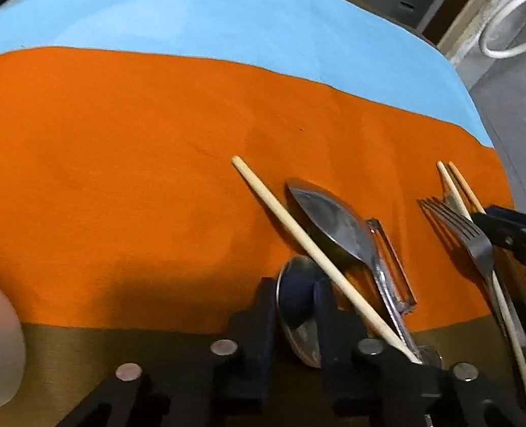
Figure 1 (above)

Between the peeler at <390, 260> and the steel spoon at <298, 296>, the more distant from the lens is the peeler.
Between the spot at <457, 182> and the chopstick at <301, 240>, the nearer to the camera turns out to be the chopstick at <301, 240>.
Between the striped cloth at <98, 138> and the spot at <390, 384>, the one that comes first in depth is the spot at <390, 384>.
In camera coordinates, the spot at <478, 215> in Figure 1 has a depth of 17 cm.
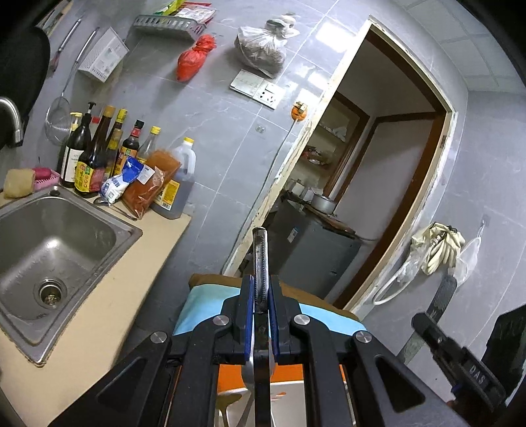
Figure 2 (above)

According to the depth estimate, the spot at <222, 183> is 67 cm from the camera.
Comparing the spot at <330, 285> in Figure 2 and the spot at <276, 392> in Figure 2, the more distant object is the spot at <330, 285> in Figure 2.
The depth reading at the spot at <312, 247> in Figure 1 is 13 cm.
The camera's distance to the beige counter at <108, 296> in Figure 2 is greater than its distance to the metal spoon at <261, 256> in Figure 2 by 13 cm.
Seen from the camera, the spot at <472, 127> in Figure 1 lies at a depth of 25 cm.
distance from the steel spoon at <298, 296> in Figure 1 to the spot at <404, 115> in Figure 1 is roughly 16 cm
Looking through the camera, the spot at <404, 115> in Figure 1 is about 20 cm away.
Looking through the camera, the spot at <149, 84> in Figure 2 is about 49 cm away.
